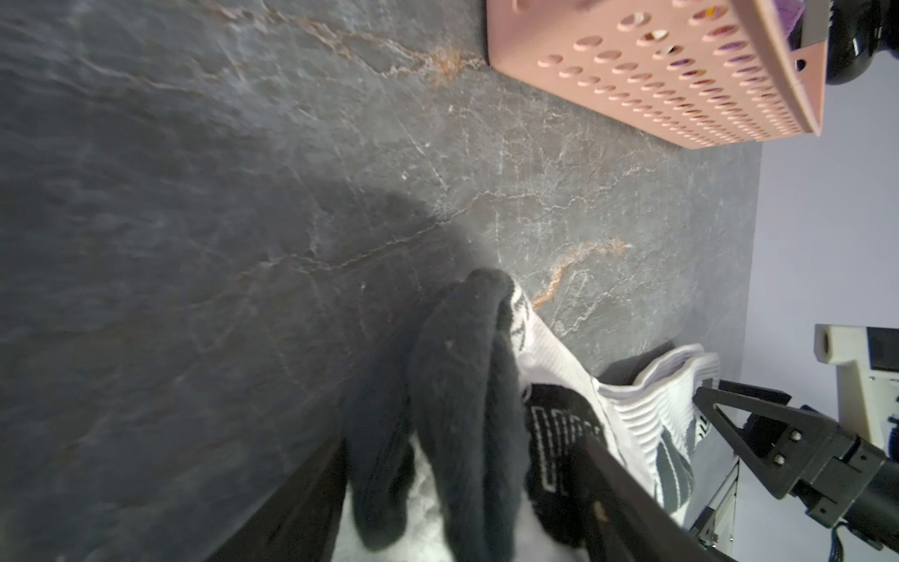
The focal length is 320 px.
Prompt: To grab the pink basket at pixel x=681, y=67, do I steer left or right?
Response: right

Prompt: How far forward until the jaws are level with the pink basket? No need to be exact.
Response: 4 inches

Prompt: Please tell me how far I should go up or down in the gripper's frame to center on the pink basket. No need to be exact.
Response: 4 inches up

